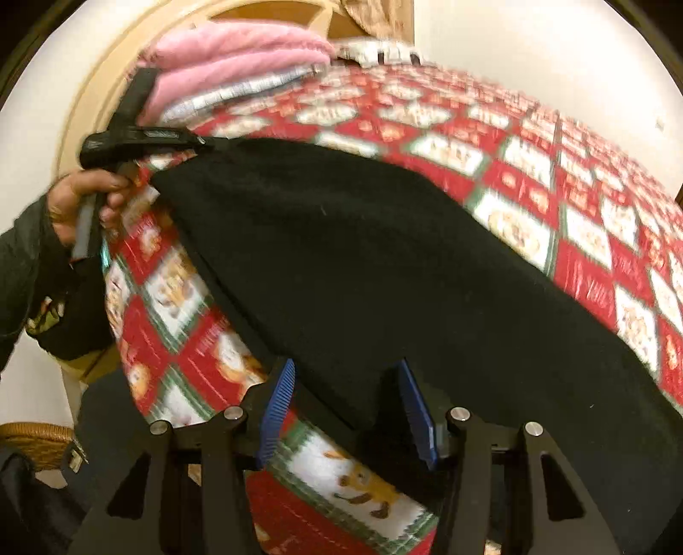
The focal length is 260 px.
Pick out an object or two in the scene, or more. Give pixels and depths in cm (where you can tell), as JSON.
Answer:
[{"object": "wicker basket", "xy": [34, 440]}, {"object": "black pants", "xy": [350, 264], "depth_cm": 15.3}]

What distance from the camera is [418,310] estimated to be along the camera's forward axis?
0.455 ft

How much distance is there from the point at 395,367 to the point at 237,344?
0.314ft

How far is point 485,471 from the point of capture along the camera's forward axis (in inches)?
1.87

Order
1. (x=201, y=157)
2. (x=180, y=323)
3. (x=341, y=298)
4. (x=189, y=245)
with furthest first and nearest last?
1. (x=201, y=157)
2. (x=189, y=245)
3. (x=180, y=323)
4. (x=341, y=298)

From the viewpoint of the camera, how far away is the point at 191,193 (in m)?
0.203

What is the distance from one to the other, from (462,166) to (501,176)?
0.158 feet

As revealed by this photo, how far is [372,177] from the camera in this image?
0.177 meters

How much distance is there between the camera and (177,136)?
18.4 cm

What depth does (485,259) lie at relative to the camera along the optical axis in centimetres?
14.4

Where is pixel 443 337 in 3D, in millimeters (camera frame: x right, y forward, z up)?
(53, 131, -23)

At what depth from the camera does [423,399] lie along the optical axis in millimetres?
84

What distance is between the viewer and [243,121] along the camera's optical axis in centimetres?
33.9

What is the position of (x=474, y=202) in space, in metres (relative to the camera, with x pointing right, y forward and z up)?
(0.113, 0.197, 0.079)

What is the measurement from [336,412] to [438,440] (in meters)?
0.068

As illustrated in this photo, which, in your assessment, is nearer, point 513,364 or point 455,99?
point 513,364

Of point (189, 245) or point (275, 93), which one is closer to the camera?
point (189, 245)

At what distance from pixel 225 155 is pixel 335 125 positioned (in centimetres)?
15.2
